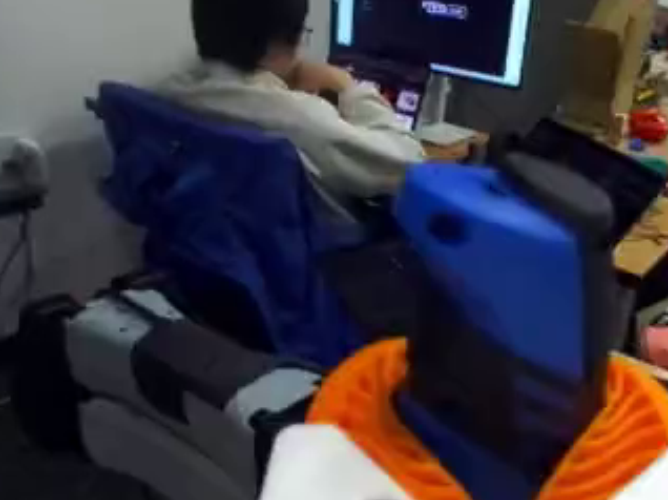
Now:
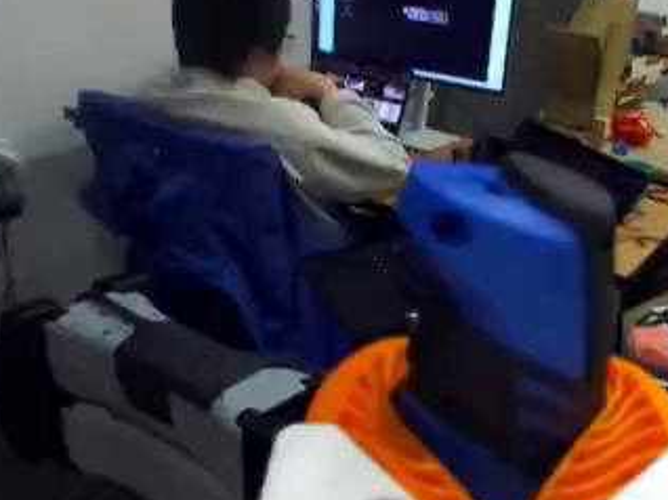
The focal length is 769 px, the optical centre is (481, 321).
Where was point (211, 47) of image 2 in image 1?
[228, 40]
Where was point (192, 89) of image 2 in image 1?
[210, 81]
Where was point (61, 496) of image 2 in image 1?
[78, 483]
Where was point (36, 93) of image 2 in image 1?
[54, 84]
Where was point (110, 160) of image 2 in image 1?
[128, 152]
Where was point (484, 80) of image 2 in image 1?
[501, 75]
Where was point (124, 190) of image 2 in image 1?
[142, 181]
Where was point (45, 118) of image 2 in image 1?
[65, 108]
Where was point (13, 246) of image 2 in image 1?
[34, 236]
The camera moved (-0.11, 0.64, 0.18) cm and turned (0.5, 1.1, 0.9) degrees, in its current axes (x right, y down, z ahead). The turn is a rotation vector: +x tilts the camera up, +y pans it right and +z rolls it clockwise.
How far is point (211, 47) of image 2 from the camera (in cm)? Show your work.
Match in image 1: (228, 40)
Lens distortion: small
Without the rotation = (228, 40) rotated by (-0.5, -1.1, -0.9) degrees = (208, 50)
Shift in x = 208 − 211 = -3 px, too small to triangulate
Depth ≈ 144.3 cm
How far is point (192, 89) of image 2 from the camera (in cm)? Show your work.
Match in image 1: (210, 81)
Lens distortion: small
Without the rotation = (210, 81) rotated by (-0.5, -1.1, -0.9) degrees = (190, 91)
Shift in x = 190 − 192 = -2 px, too small to triangulate
Depth ≈ 145.6 cm
